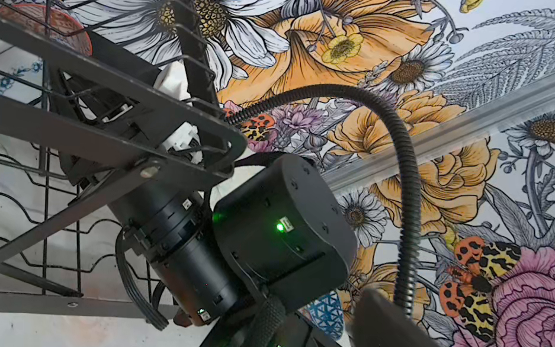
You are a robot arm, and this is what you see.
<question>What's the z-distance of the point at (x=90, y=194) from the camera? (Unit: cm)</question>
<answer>approximately 17.2 cm</answer>
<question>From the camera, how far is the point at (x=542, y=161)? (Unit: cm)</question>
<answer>approximately 85.2 cm</answer>
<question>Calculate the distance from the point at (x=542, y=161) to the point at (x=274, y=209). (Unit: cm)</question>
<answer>approximately 75.6 cm</answer>
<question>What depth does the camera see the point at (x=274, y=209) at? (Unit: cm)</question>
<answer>approximately 23.9 cm</answer>
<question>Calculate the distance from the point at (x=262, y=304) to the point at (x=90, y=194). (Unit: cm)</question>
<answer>approximately 13.3 cm</answer>
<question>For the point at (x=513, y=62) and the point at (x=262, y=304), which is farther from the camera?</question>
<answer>the point at (x=513, y=62)</answer>
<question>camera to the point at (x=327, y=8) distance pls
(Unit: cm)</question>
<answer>approximately 59.4 cm</answer>
